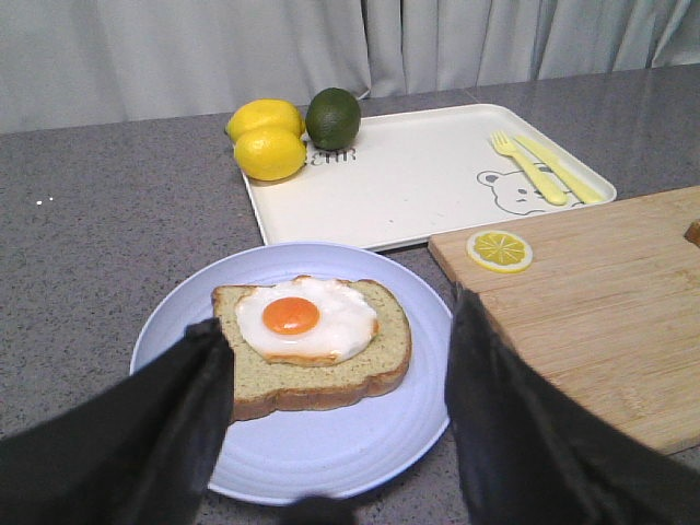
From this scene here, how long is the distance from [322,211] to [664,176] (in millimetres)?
400

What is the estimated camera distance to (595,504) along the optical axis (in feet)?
0.217

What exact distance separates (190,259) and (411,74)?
469 millimetres

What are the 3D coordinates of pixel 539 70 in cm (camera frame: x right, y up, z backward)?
(30.4, 27.0, -86.9)

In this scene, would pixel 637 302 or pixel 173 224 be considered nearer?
pixel 637 302

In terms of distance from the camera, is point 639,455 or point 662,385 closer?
point 639,455

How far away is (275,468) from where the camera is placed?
0.329 meters

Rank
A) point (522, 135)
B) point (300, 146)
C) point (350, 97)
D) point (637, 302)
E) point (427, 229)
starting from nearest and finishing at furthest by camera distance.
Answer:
point (637, 302) < point (427, 229) < point (300, 146) < point (350, 97) < point (522, 135)

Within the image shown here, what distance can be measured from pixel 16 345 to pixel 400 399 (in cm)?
29.0

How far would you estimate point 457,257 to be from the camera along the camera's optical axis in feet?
1.545

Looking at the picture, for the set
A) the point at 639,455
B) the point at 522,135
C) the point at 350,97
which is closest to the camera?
the point at 639,455

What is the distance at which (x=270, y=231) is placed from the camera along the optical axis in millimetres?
523

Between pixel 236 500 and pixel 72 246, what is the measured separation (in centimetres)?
30.4

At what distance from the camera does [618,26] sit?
2.812 ft

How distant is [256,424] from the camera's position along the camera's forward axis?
35.2cm

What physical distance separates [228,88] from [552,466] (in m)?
0.728

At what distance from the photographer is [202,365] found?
98mm

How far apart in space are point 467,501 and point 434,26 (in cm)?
75.9

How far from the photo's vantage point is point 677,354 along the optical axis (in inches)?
15.21

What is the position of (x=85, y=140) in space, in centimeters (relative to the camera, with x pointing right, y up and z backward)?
(-33.0, 12.2, -67.4)

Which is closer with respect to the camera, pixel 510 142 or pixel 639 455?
pixel 639 455

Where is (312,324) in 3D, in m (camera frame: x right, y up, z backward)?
(-0.027, -0.061, -0.381)

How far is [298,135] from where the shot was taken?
0.610 m
